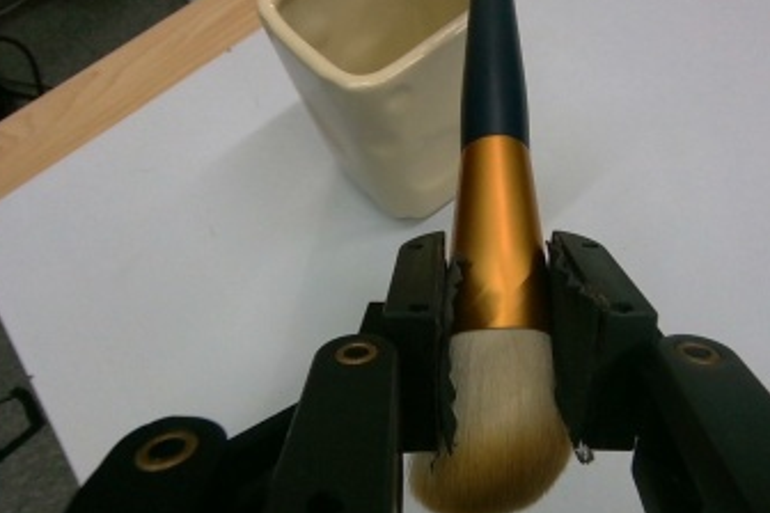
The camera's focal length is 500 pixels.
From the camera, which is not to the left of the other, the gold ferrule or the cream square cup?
The gold ferrule.

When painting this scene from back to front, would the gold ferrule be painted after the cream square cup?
Yes.

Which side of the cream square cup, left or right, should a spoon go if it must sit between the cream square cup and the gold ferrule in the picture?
Right.

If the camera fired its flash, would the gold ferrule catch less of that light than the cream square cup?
No.

